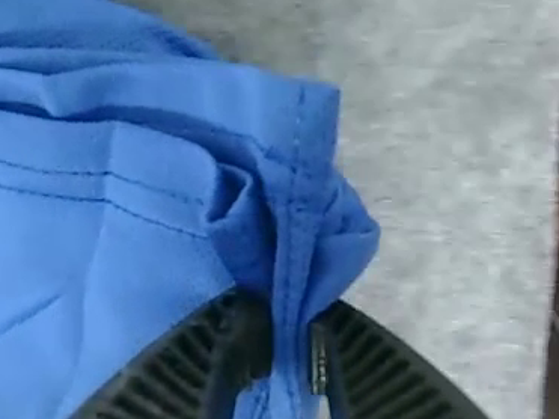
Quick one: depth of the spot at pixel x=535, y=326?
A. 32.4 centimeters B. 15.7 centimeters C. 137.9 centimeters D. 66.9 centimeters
B

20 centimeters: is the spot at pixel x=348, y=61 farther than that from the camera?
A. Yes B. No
B

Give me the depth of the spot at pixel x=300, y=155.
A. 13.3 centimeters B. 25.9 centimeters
A

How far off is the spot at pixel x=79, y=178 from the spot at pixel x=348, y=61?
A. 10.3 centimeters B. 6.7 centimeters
B

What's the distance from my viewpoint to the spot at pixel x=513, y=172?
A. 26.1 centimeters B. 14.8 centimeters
B

